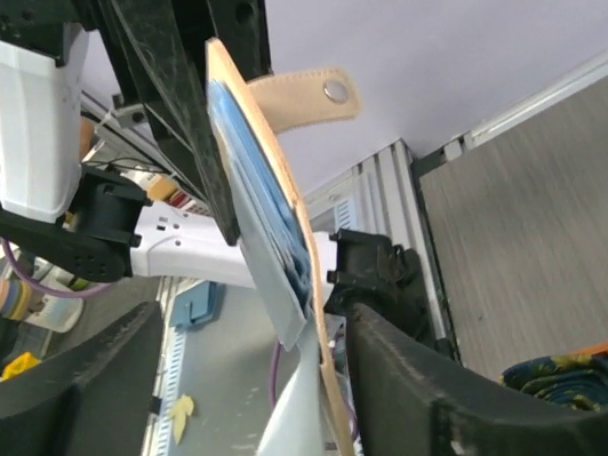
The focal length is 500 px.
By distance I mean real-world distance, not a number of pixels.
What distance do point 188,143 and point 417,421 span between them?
15.1 cm

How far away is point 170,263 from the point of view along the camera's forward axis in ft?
1.508

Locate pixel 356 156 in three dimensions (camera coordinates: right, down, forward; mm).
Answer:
(80, -113, 800)

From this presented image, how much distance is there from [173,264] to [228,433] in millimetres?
325

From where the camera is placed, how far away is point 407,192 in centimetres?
69.9

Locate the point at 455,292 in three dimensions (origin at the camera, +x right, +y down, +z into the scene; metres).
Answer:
(0.168, 0.072, 0.565)

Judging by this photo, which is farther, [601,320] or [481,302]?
[481,302]

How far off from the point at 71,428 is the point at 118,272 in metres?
0.408

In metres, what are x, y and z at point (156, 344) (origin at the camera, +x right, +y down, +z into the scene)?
(-0.041, 0.032, 0.132)

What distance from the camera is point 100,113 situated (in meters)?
0.672

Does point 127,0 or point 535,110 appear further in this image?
point 535,110

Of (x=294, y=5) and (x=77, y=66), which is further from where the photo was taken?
(x=294, y=5)

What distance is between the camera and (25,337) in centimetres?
352.2

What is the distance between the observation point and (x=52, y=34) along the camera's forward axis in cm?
28.3

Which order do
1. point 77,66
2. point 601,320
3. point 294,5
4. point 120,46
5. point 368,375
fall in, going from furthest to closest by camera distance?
point 294,5 → point 601,320 → point 77,66 → point 120,46 → point 368,375

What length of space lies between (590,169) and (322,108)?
45.8cm

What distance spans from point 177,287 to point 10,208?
1.949ft

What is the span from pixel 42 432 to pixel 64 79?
0.311 metres

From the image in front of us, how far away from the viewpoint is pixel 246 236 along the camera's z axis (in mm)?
170

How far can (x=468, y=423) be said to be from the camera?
0.060 meters

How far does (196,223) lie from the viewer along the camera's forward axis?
1.523 feet

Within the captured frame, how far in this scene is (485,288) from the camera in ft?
1.783

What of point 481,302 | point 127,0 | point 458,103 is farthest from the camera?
point 458,103
